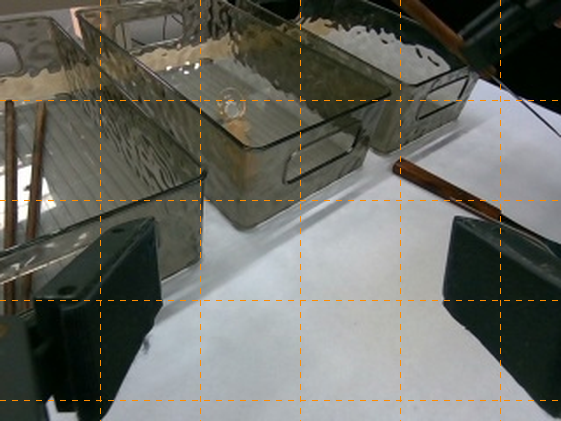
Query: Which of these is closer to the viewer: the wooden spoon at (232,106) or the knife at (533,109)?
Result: the wooden spoon
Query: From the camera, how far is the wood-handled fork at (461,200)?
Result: 0.334 m
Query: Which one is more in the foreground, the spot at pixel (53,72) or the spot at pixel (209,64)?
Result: the spot at pixel (53,72)
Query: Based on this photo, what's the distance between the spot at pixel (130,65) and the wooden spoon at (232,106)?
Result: 0.123 m
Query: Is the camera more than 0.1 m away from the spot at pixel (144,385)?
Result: yep
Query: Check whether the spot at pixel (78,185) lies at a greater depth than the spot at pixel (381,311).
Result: yep
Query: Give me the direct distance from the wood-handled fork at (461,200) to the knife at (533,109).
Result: 0.261 m
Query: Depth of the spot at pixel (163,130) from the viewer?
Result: 0.232 m
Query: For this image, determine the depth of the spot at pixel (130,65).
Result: 0.304 m
